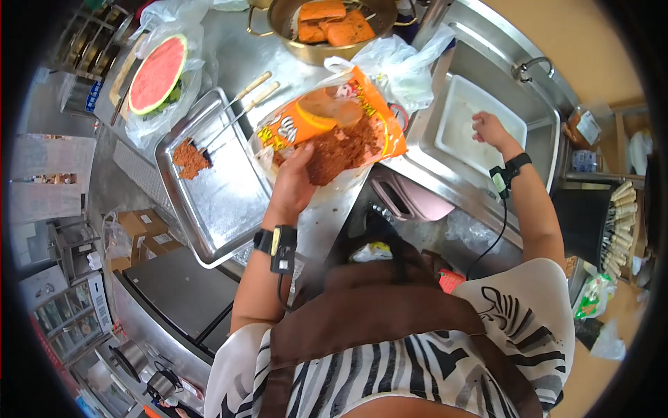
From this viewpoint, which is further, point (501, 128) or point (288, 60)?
point (288, 60)

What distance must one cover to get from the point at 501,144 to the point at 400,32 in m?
0.359

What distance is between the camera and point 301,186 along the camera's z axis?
0.346 metres

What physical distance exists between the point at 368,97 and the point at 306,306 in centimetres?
37.7

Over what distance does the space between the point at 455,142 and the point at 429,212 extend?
288 mm

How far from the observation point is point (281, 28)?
42.8cm

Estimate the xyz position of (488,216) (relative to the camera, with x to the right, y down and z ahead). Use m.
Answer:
(0.409, 0.039, 0.470)

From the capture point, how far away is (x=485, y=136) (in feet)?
1.203

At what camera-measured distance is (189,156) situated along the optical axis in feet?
1.516

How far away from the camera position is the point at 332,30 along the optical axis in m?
0.381

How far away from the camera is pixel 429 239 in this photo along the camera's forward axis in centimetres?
125.4

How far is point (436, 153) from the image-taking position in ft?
2.094

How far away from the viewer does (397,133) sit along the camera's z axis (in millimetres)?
417

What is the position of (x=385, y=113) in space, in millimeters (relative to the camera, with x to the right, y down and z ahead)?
(99, -179, 400)

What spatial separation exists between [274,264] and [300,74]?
0.431 metres

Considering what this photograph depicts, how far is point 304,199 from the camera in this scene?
1.165ft

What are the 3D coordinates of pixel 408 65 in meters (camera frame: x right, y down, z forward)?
(0.154, -0.292, 0.370)

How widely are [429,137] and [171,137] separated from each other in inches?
32.00

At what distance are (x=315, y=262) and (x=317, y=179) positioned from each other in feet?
0.674
